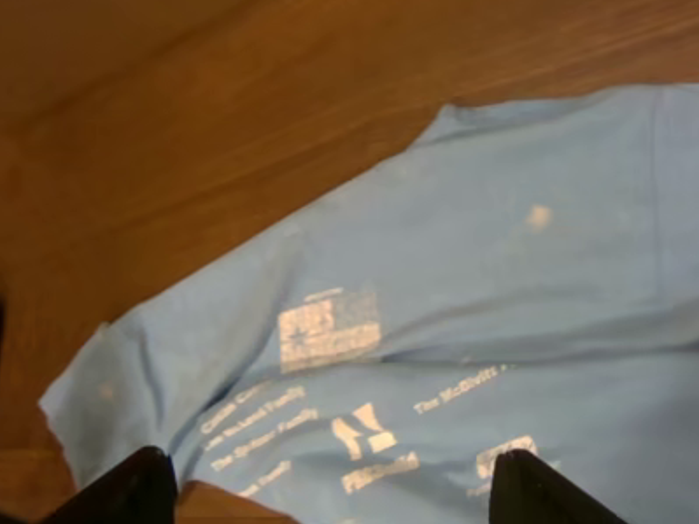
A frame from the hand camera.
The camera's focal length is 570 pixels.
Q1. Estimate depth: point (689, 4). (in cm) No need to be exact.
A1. 35

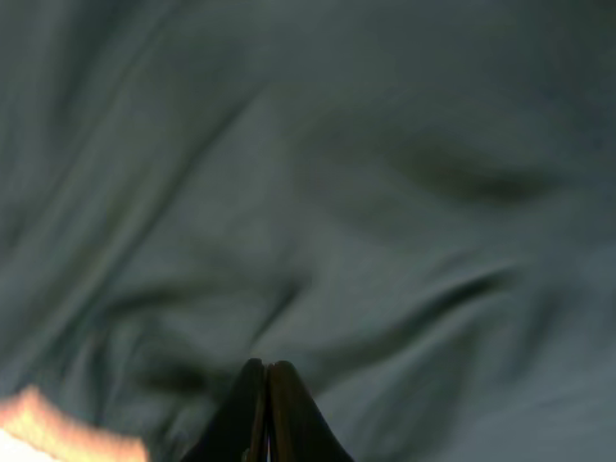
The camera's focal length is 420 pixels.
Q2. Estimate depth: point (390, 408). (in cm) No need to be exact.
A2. 23

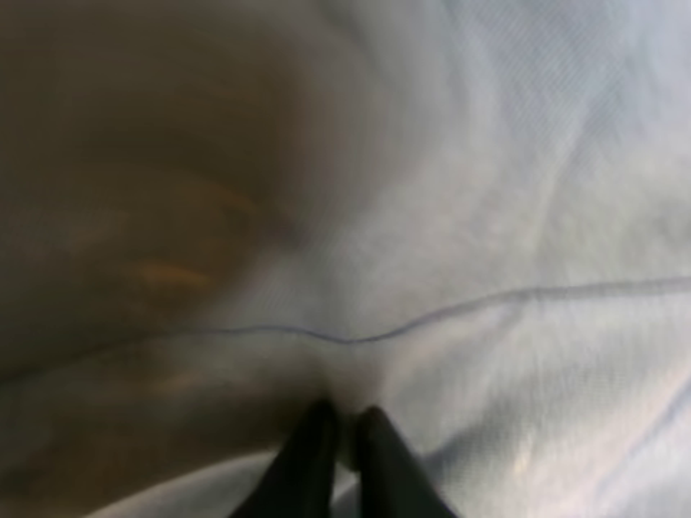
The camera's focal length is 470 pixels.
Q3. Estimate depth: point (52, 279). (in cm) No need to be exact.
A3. 8

